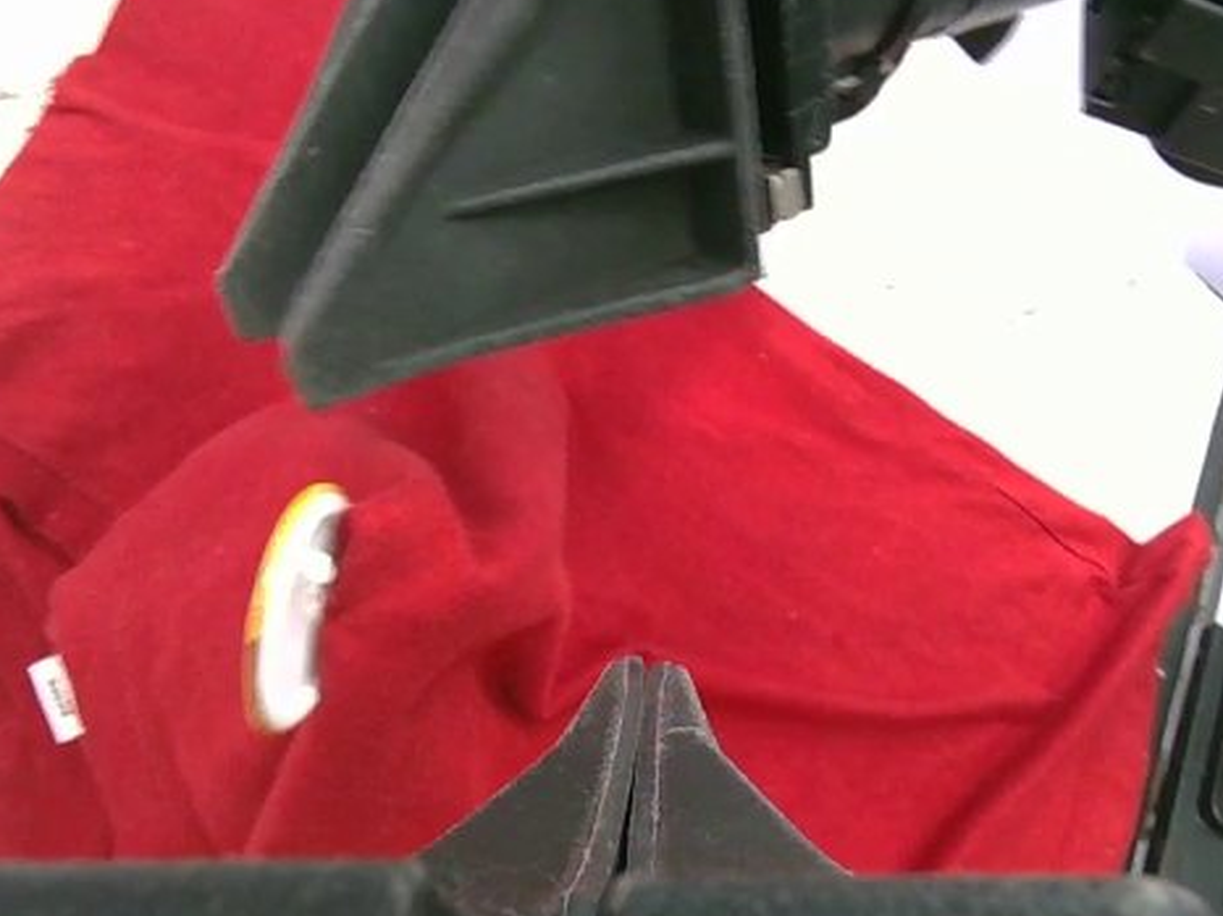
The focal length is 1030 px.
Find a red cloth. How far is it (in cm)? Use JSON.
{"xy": [914, 639], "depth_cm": 43.2}
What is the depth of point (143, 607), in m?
0.24
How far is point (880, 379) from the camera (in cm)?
48.0
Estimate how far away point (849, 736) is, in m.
0.40
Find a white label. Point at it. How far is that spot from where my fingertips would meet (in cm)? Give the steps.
Where the fingertips would meet: at (647, 688), depth ≈ 14.9 cm
White label: at (51, 688), depth ≈ 28.3 cm
Forward = object depth − fingertip depth = 28.3 − 14.9 = 13.4 cm
Right of the fingertips ≈ -17.2 cm
Down from the fingertips ≈ 1.8 cm
Distance = √(forward² + right² + down²) = √(13.4² + (-17.2)² + 1.8²) = 21.9 cm
